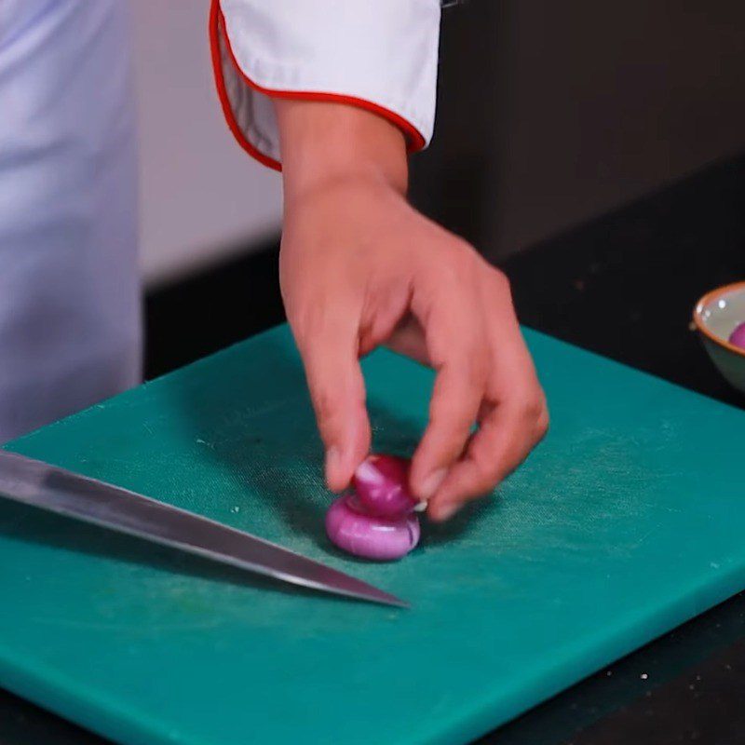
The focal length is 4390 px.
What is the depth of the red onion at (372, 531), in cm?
169.8
